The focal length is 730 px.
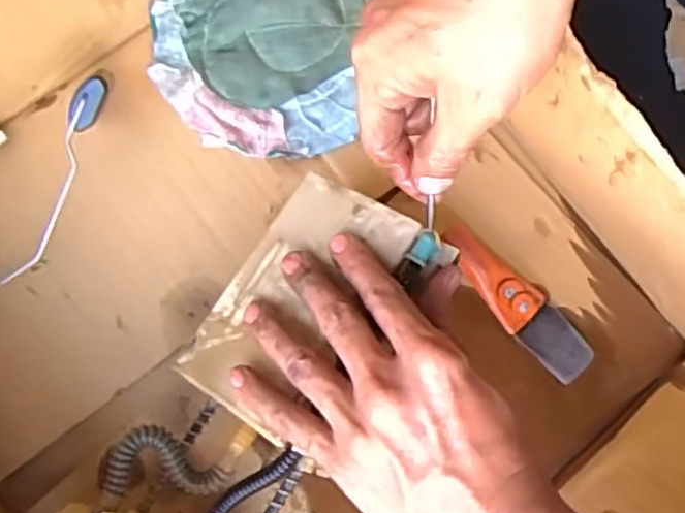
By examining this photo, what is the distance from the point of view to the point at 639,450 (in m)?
0.42

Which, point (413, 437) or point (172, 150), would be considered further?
point (172, 150)

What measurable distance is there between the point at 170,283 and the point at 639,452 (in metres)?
0.31

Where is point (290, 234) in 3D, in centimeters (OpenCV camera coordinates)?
(-2.8, -1.2, 39.6)

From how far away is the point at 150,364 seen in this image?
0.47 meters

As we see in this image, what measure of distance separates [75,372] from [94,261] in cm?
7.1

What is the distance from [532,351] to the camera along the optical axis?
456mm

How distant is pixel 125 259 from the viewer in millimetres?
480

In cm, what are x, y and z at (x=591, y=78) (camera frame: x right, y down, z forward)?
(12.7, -9.1, 36.3)

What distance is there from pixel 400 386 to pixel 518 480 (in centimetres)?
6.3

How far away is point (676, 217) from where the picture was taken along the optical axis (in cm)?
37.4

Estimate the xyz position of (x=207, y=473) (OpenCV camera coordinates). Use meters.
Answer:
(-0.073, 0.117, 0.399)

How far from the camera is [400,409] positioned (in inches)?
12.04

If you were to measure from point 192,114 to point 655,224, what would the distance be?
300 millimetres

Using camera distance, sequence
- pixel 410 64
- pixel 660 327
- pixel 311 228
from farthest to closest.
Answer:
pixel 660 327
pixel 311 228
pixel 410 64

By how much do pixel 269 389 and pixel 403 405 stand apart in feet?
0.26

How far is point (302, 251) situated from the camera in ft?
1.25

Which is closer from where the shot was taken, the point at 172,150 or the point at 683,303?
the point at 683,303

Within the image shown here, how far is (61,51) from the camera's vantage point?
48.1 centimetres

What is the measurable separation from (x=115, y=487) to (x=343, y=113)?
262 mm

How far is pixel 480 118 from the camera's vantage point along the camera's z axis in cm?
29.4

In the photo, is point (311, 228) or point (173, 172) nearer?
point (311, 228)

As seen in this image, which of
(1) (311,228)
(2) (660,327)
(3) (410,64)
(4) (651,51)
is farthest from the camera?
(4) (651,51)
